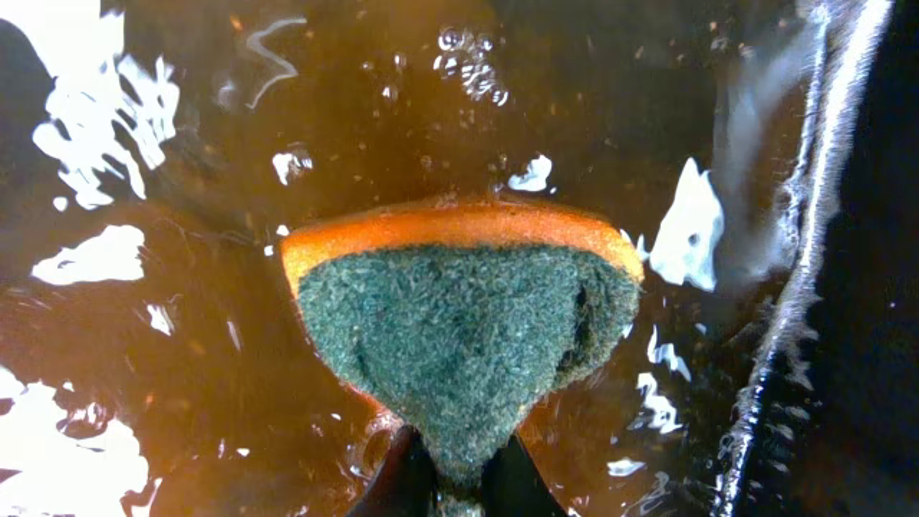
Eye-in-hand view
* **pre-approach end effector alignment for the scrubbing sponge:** Right by 0.2 cm and up by 3.4 cm.
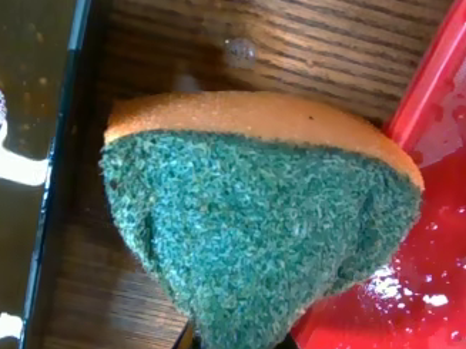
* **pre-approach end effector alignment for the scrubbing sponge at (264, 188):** Right by 0.5 cm and up by 3.8 cm.
